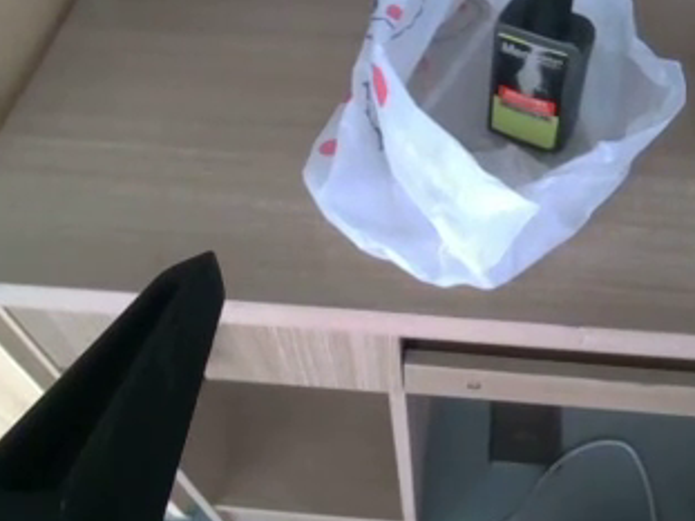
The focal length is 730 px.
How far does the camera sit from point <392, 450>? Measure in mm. 1030 mm
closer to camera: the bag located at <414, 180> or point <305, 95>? The bag located at <414, 180>
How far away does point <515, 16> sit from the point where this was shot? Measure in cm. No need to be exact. 48 cm
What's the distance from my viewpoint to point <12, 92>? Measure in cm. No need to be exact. 64 cm
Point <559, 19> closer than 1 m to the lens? Yes
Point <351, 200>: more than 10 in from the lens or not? Yes
